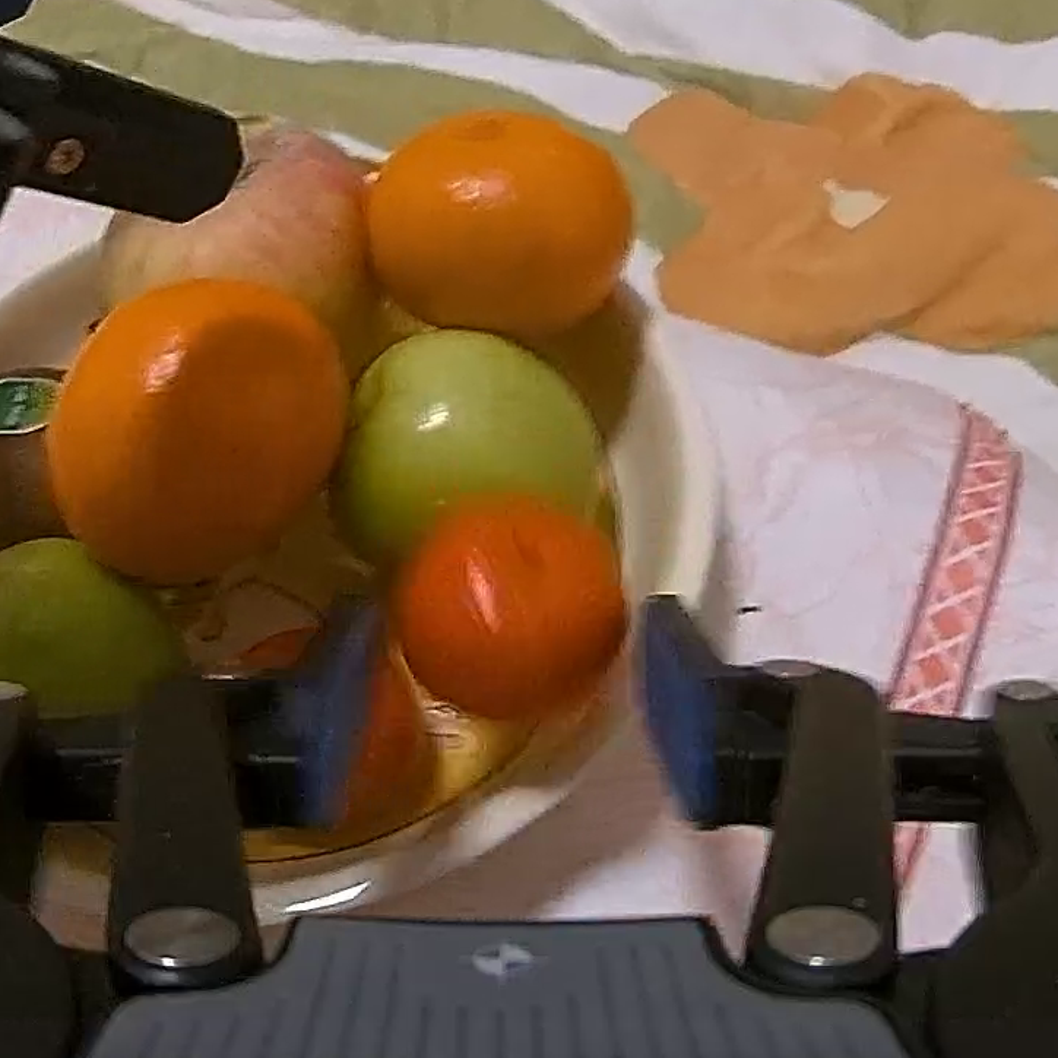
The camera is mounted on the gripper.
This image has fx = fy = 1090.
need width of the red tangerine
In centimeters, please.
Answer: 3.0
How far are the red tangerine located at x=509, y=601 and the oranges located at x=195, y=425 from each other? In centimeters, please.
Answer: 7.3
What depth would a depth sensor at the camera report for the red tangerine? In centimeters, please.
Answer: 13.4
